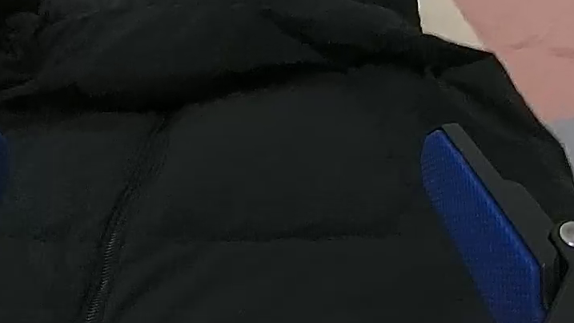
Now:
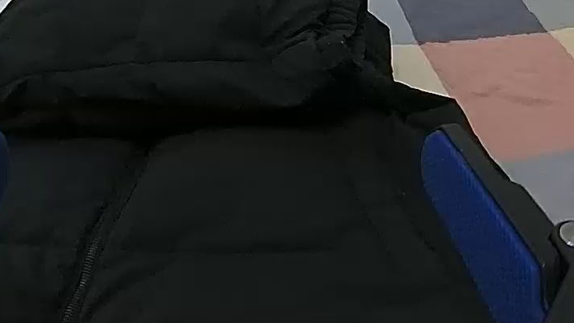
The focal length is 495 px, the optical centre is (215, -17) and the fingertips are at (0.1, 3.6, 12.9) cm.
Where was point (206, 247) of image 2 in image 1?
[241, 232]
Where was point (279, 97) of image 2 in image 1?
[307, 59]
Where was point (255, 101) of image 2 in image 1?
[281, 65]
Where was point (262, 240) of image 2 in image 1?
[302, 220]
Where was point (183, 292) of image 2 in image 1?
[220, 285]
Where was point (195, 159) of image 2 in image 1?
[221, 131]
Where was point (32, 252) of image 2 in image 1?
[52, 246]
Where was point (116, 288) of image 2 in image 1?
[147, 284]
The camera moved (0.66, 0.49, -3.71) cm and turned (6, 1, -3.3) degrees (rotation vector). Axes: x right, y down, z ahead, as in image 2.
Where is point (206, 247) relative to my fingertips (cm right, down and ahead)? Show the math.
Same point in image 1: (241, 232)
Lens distortion: too large to triangulate
Depth ≈ 27.6 cm
Right of the camera ≈ -0.6 cm
Down from the camera ≈ 16.4 cm
Offset = (right, down, depth) - fingertips = (-0.6, 16.4, 27.6) - (0.1, 3.6, 12.9) = (-0.7, 12.8, 14.7) cm
Between the fingers? no
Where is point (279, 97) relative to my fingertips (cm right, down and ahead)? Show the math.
Same point in image 1: (307, 59)
Lens distortion: too large to triangulate
Depth ≈ 38.5 cm
Right of the camera ≈ 5.1 cm
Down from the camera ≈ 9.0 cm
Offset = (right, down, depth) - fingertips = (5.1, 9.0, 38.5) - (0.1, 3.6, 12.9) = (5.0, 5.4, 25.6) cm
Between the fingers? no
